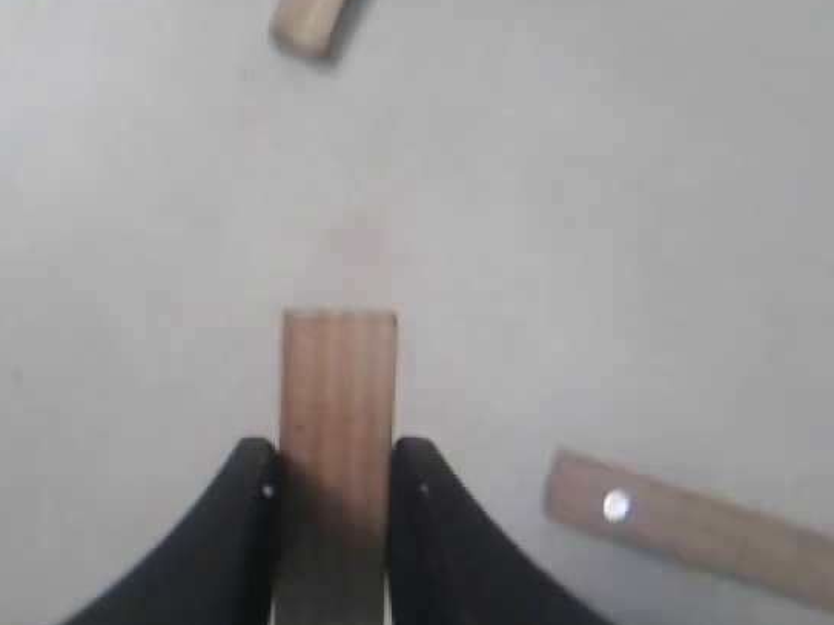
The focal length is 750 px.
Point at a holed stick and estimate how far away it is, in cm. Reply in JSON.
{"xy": [688, 524], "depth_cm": 20.9}
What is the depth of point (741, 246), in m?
0.213
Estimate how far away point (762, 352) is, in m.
0.213
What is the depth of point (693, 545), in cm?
20.8
